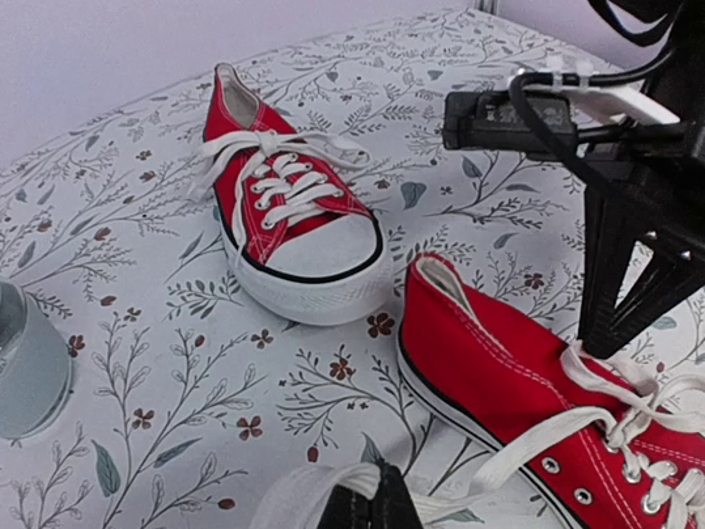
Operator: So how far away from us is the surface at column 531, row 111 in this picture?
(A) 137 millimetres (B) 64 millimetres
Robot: (A)
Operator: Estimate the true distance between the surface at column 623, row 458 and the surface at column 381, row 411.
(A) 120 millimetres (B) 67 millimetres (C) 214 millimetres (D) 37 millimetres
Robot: (A)
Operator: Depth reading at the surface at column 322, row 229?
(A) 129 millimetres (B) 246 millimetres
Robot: (B)
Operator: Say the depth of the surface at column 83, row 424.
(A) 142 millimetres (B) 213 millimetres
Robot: (B)
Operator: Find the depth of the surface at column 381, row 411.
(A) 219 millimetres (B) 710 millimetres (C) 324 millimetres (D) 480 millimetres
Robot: (A)
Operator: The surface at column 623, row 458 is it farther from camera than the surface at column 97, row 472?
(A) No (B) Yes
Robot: (A)
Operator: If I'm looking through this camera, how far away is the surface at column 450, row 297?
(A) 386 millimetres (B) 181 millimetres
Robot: (B)
